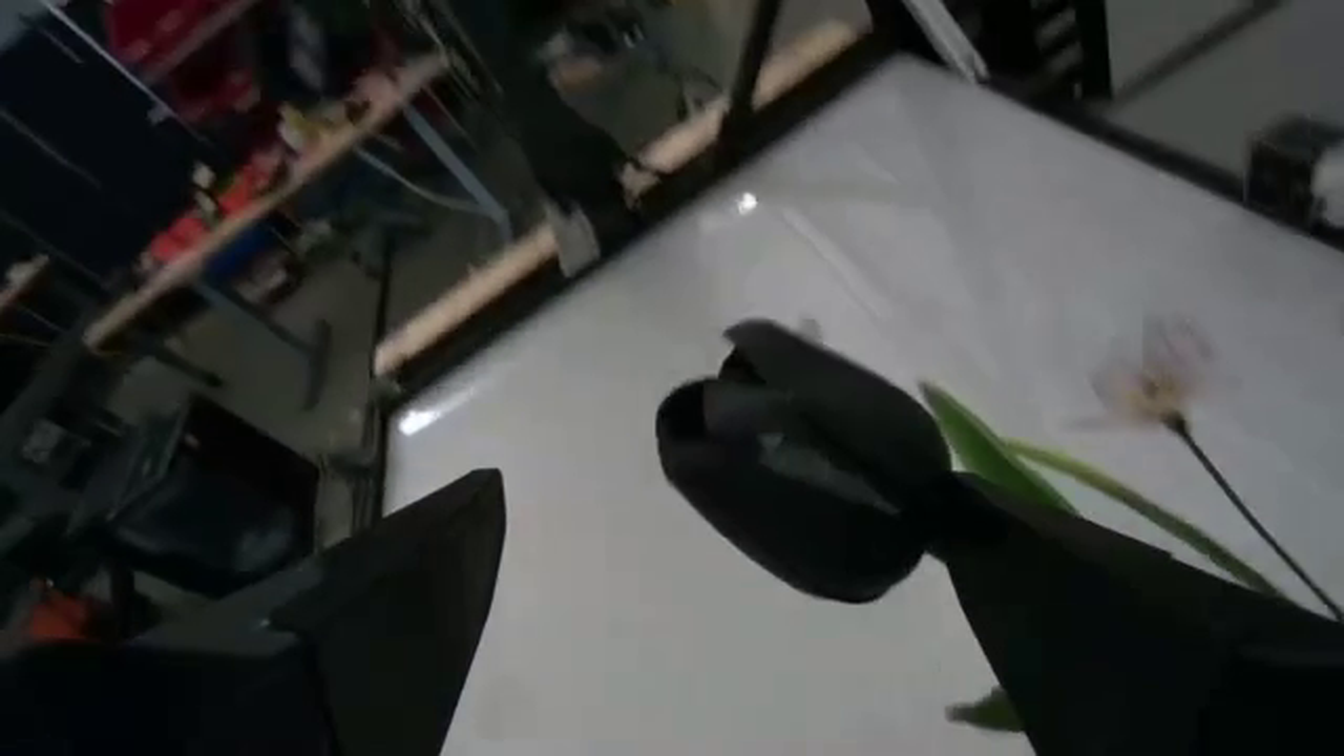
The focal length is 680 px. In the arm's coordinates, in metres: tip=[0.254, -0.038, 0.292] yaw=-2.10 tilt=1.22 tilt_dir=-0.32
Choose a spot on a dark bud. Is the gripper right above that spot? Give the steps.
Dark bud: pixel (809, 467)
Spot straight below the gripper: (739, 503)
Error right in the picture: about 0.013 m
Error up in the picture: about 0.000 m
Picture right, in the arm's axes = (cos(yaw), sin(yaw)) = (cos(-2.10), sin(-2.10)) = (-0.505, -0.863)
Picture up, in the arm's axes = (-sin(yaw), cos(yaw)) = (0.863, -0.505)
Move = error right * picture right + error up * picture up = 0.013 * (-0.505, -0.863) + 0.000 * (0.863, -0.505) = (-0.007, -0.011) m
Target = tip + move = (0.254, -0.038) + (-0.007, -0.011) = (0.247, -0.049) m
Distance to move = sqrt((-0.007)^2 + (-0.011)^2) = 0.013 m
Lined up (within 0.02 m)? 0.013 < 0.02, so yes
